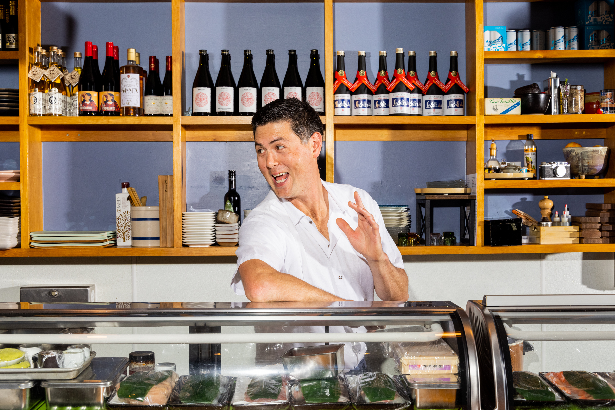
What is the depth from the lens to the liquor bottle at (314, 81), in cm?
224.2
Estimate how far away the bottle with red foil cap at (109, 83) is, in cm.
205.3
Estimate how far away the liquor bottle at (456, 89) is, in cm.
208.6
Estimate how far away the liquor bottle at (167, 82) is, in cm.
214.6
